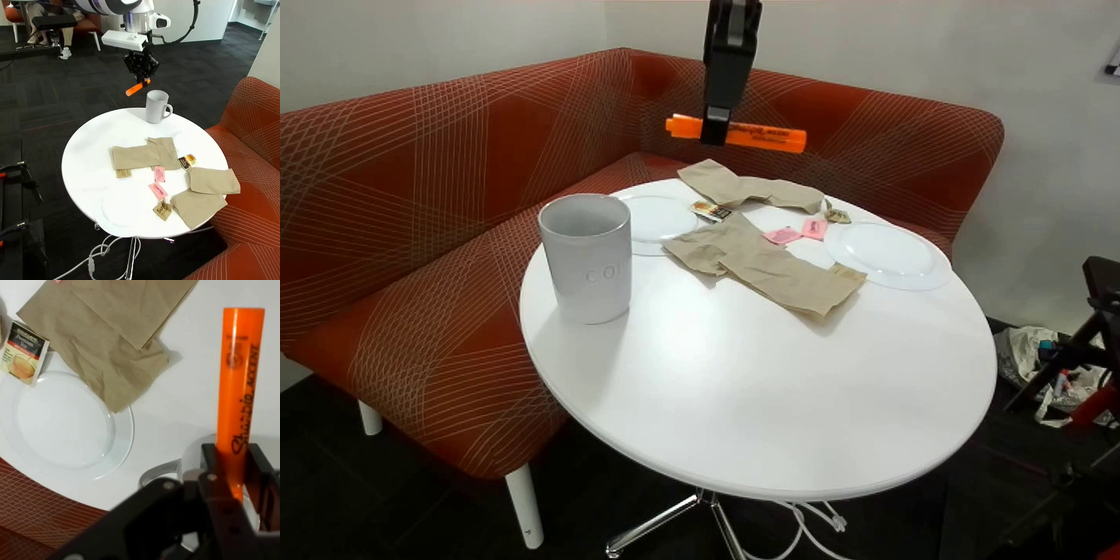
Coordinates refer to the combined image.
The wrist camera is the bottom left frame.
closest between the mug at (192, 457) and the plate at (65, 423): the mug
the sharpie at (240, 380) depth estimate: 13.3 centimeters
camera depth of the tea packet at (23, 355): 36.3 centimeters
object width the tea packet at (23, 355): 5.2 centimeters
